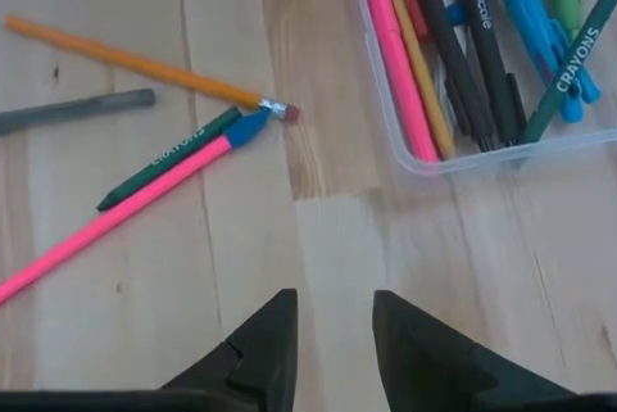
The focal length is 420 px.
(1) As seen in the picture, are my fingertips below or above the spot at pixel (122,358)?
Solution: Above
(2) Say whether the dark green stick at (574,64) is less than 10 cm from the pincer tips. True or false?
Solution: False
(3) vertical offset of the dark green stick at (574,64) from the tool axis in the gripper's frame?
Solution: Up 6.2 cm
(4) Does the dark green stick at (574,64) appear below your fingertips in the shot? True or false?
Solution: False
